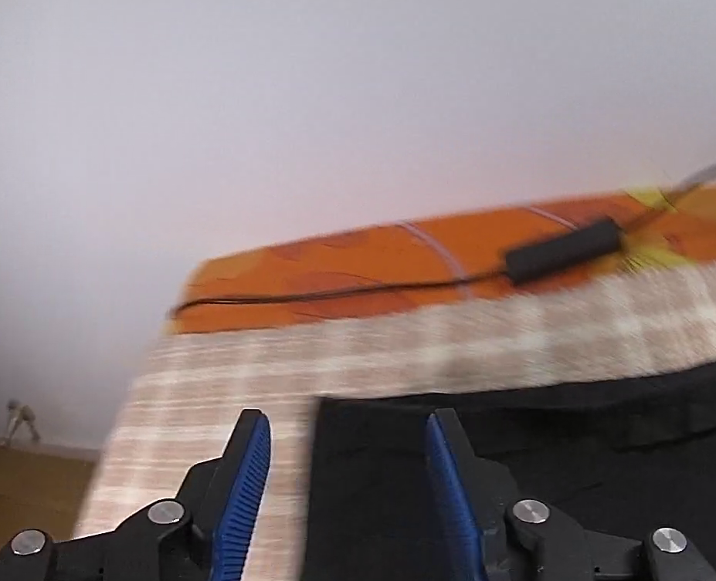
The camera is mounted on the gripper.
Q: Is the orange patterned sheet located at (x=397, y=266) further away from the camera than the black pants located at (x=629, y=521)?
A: yes
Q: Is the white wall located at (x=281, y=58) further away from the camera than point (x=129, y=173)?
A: no
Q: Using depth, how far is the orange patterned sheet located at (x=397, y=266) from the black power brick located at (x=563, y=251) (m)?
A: about 0.093 m
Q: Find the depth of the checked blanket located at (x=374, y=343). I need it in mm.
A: about 228 mm
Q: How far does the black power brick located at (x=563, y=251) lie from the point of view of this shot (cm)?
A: about 22.4 cm
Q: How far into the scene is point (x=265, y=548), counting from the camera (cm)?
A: about 16.3 cm
